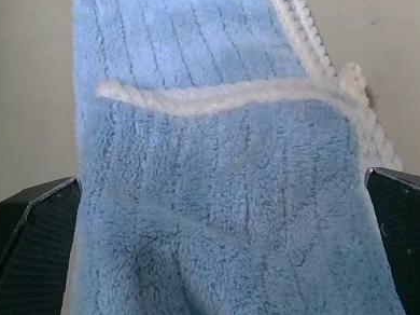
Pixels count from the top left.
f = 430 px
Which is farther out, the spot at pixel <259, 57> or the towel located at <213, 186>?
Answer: The spot at pixel <259, 57>
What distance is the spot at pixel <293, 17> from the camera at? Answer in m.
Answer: 0.212 meters
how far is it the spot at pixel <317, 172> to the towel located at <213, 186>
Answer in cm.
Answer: 3.5 centimeters
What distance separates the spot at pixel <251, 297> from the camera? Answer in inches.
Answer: 4.4 inches
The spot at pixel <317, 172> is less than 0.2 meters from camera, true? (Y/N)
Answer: Y
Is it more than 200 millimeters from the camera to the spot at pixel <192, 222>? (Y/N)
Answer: N
